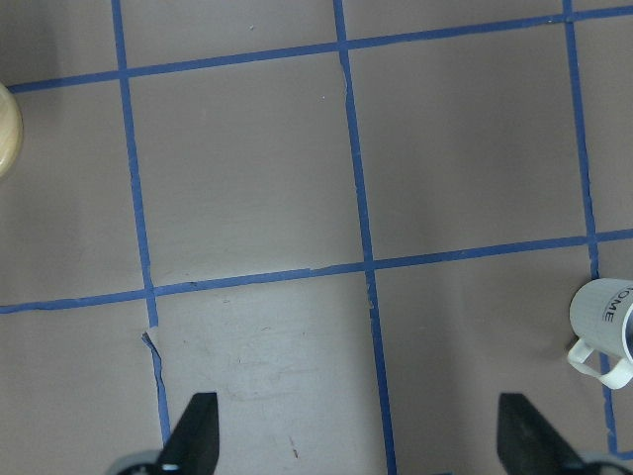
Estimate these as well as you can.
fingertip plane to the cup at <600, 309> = 0.275 meters.
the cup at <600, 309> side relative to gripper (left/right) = Right.
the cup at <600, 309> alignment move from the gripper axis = Right 0.254 meters / down 0.040 meters.
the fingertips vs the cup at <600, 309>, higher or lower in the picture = Lower.
